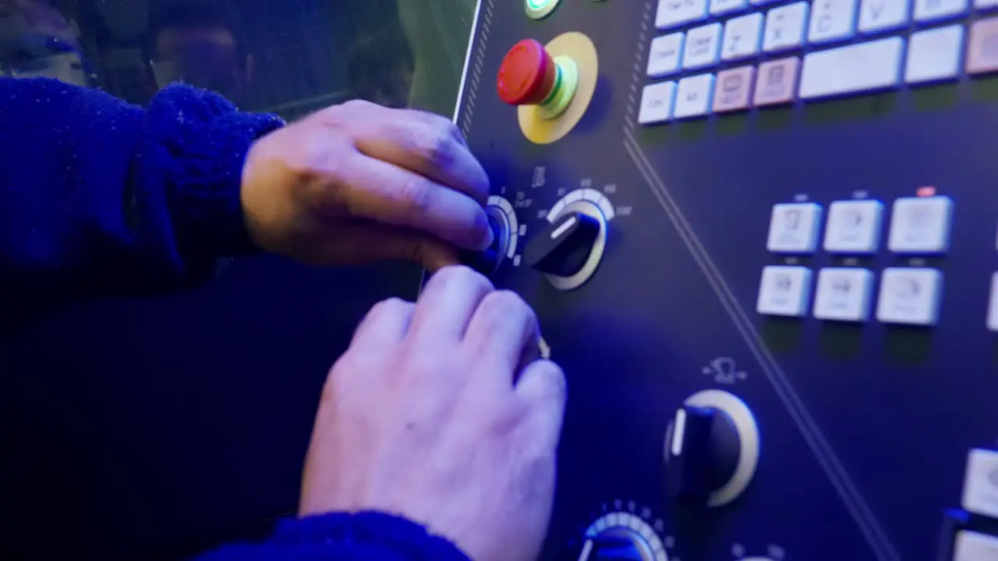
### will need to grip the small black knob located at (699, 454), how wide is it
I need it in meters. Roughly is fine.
Approximately 0.04 m.

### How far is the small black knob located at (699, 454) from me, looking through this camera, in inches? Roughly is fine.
Approximately 16 in.

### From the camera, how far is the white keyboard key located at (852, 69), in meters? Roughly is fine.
Approximately 0.42 m.

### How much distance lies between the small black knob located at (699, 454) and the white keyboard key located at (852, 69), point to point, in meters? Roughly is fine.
Approximately 0.16 m.

